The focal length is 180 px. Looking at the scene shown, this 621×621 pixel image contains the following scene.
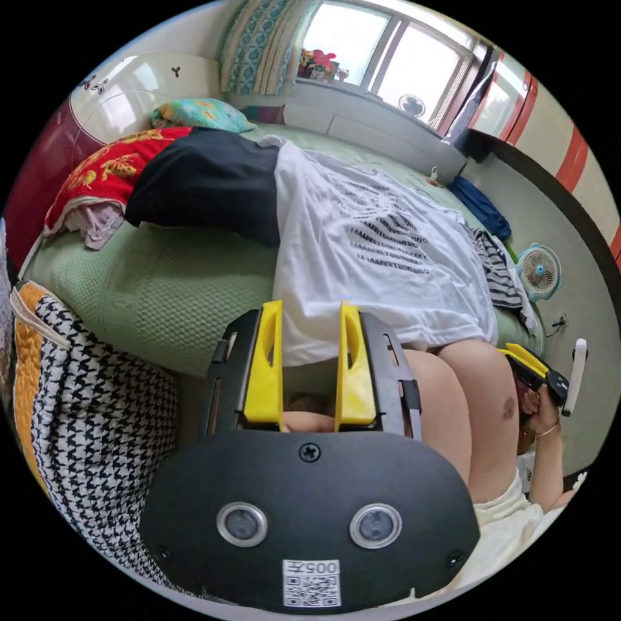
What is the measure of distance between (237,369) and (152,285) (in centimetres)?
23.2

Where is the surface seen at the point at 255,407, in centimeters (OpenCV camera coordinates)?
(-2.3, 3.7, 6.4)

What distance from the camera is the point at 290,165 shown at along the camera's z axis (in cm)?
23.9

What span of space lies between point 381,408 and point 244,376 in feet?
0.196

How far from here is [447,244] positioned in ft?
1.356

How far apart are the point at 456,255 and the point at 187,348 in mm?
631

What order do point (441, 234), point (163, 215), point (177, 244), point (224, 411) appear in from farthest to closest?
point (441, 234) → point (177, 244) → point (163, 215) → point (224, 411)

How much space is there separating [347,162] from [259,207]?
719mm

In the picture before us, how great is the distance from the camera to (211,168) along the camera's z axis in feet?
0.614

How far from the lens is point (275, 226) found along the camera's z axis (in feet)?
0.797

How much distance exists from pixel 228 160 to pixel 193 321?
25.5cm

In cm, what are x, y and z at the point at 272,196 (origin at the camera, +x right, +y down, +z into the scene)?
(-5.7, -16.2, 21.8)

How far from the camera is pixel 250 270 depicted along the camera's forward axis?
0.244 m

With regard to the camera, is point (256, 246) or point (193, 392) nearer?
point (256, 246)

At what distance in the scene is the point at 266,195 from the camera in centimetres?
21.4

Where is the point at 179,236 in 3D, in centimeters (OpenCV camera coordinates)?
(-21.5, -12.4, 23.0)

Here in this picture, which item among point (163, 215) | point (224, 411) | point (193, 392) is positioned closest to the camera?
point (224, 411)

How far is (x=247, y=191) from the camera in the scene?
205 mm

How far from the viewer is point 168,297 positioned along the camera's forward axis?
0.648ft

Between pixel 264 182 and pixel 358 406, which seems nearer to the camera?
pixel 358 406

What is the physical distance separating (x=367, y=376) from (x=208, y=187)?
0.281m

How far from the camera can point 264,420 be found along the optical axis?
6.2 centimetres
